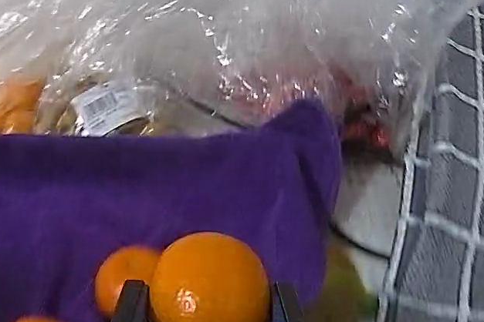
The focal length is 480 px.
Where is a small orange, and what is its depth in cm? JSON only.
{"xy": [137, 260], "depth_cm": 22.0}
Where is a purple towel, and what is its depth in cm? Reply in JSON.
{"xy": [4, 226], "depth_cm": 28.6}
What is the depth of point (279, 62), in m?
0.297
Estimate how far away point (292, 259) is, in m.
0.215
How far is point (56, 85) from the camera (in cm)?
34.7
